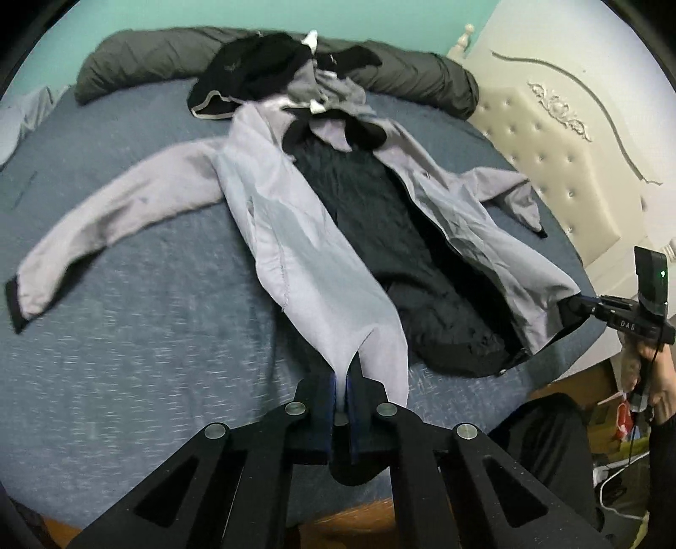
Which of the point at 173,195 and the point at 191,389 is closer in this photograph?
the point at 191,389

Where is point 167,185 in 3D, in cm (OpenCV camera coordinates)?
(-27.1, -16.3, 32.7)

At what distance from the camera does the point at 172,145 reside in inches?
15.48

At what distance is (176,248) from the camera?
0.993 ft

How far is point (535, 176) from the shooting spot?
0.761m

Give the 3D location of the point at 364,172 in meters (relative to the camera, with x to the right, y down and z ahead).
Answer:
(0.054, -0.240, 0.505)

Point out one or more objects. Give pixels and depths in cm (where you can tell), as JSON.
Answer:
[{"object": "light grey jacket", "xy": [296, 237]}, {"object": "cream tufted headboard", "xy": [571, 161]}, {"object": "dark grey rolled duvet", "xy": [148, 55]}, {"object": "blue bed", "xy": [127, 338], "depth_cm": 22.5}]

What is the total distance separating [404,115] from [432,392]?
95.0 cm

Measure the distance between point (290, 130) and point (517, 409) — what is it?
2.229 feet

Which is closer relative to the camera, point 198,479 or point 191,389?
point 198,479

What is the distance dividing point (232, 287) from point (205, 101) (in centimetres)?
52.3

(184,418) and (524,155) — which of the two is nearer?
(184,418)

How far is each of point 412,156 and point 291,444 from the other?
64.5 cm

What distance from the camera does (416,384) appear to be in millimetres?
302

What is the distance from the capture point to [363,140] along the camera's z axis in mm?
559

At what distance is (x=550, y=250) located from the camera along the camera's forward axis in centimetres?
60.2

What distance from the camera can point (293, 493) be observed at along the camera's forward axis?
203mm

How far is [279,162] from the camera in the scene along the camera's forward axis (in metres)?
0.294
